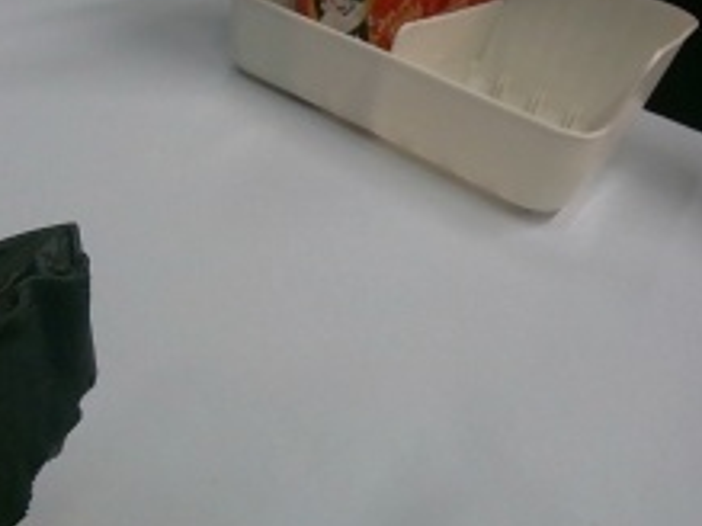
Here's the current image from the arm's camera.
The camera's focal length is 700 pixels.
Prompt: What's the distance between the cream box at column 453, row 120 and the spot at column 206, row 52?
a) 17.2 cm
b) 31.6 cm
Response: a

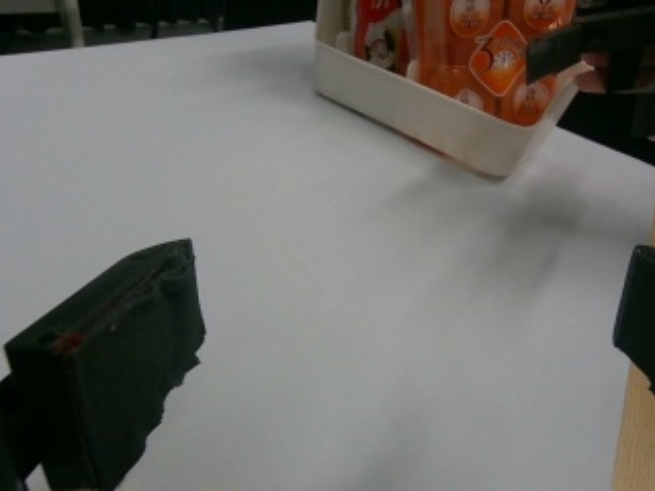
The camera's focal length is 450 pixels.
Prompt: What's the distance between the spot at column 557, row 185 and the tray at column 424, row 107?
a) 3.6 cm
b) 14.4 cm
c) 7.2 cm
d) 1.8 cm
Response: b

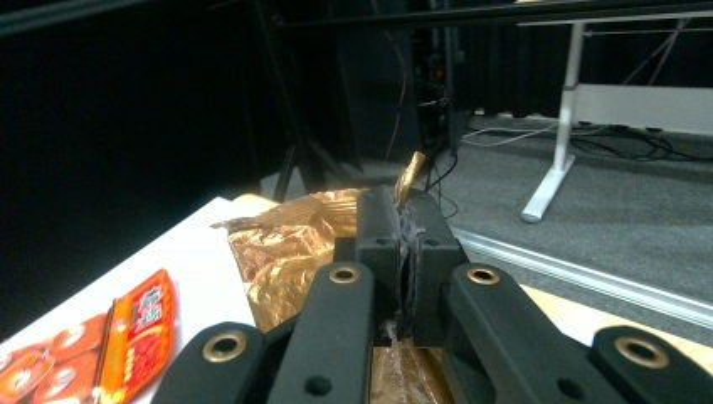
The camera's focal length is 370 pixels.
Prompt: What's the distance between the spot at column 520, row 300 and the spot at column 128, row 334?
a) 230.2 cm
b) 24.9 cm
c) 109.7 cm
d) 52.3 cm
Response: d

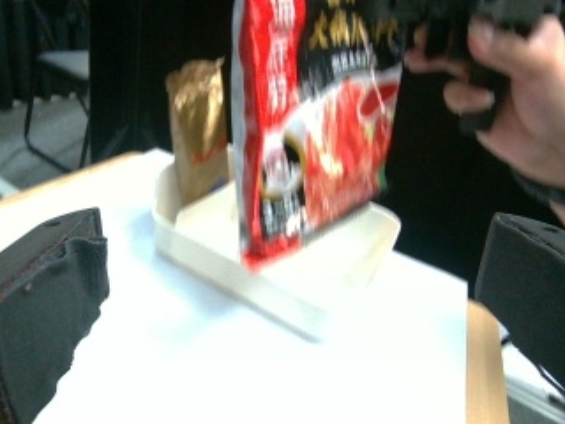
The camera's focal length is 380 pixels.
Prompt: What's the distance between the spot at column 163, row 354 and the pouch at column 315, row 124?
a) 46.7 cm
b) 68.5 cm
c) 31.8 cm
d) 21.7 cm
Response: d

